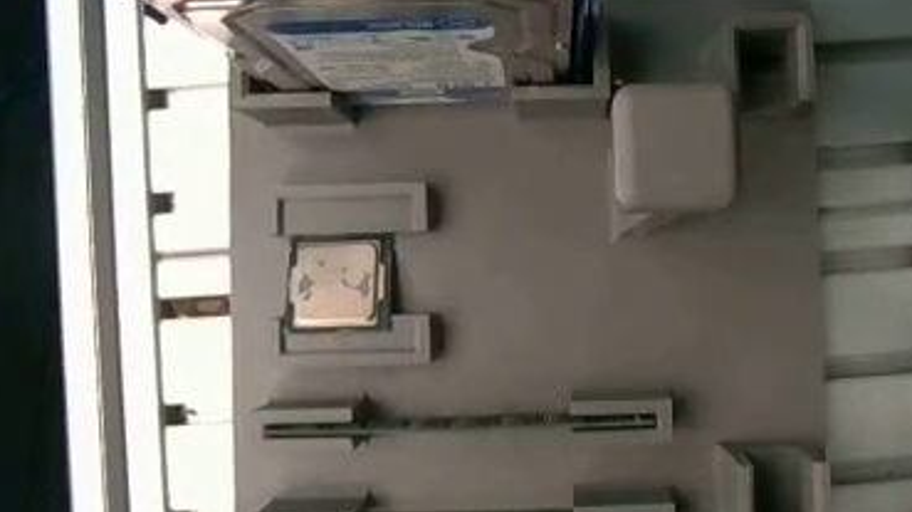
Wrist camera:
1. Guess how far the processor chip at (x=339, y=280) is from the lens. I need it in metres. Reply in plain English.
About 0.353 m from the camera.
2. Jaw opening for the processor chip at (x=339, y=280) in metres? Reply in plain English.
I'd estimate 0.035 m.
